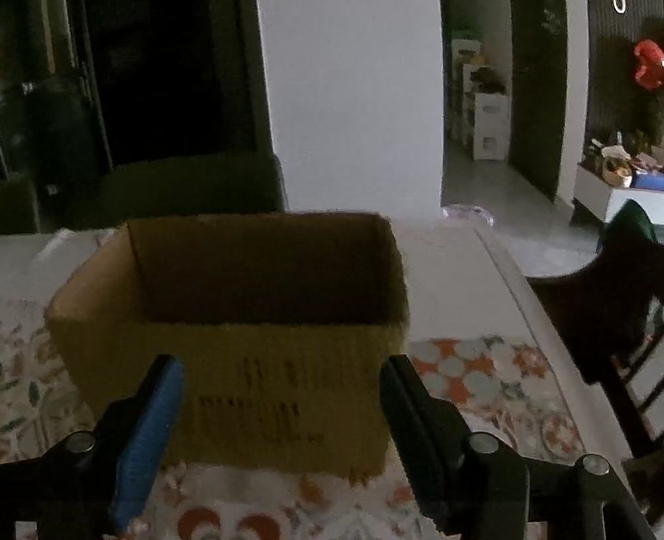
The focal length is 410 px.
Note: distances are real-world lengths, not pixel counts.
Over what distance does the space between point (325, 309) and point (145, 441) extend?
0.299 metres

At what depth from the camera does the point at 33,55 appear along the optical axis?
4.036ft

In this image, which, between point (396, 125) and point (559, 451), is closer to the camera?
point (559, 451)

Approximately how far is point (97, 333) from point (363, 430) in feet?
0.580

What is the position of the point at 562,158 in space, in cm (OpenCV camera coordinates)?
(152.7, -69.7, 231.9)

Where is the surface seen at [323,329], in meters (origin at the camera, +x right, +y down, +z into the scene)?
(-0.004, 0.030, 0.206)

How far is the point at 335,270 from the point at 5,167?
1.995m

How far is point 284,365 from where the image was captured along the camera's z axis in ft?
0.720

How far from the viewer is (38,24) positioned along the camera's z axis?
1161mm

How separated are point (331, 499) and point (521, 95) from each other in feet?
10.955

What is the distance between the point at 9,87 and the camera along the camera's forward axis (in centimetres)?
129.3

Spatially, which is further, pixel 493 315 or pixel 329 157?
pixel 329 157

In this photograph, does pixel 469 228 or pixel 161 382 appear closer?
pixel 161 382

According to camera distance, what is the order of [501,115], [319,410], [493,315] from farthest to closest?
[501,115] → [493,315] → [319,410]

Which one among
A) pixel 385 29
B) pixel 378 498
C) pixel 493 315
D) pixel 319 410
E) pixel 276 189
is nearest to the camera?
pixel 319 410

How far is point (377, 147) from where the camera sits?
1.365m

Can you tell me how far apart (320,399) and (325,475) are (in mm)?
98

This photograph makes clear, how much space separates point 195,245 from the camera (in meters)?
0.343

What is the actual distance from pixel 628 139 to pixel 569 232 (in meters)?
0.695

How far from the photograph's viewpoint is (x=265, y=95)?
126.2cm

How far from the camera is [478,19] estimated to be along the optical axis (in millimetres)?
3271

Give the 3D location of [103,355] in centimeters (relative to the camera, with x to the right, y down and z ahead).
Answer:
(-14.3, 5.6, 22.7)

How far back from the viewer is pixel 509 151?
320.1 cm
